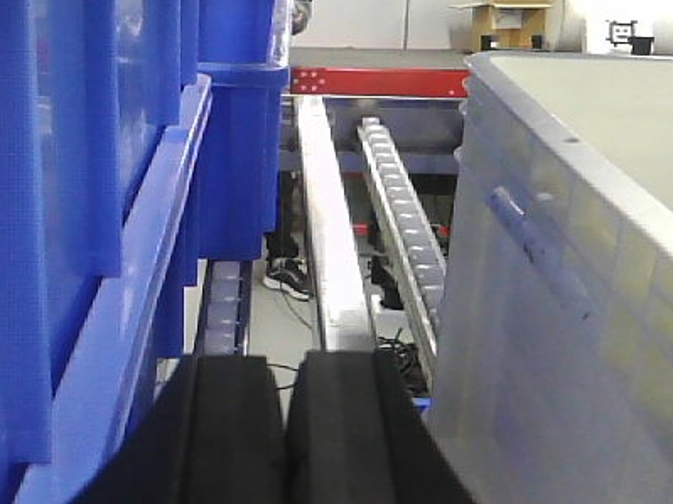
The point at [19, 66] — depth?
19.5 centimeters
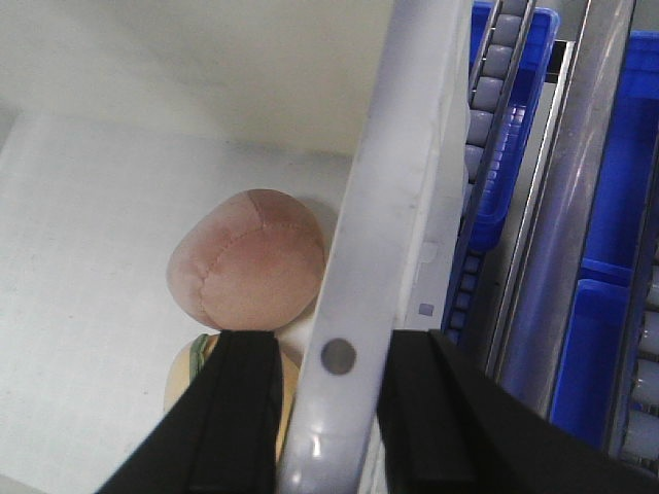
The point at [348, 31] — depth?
21.4 centimeters
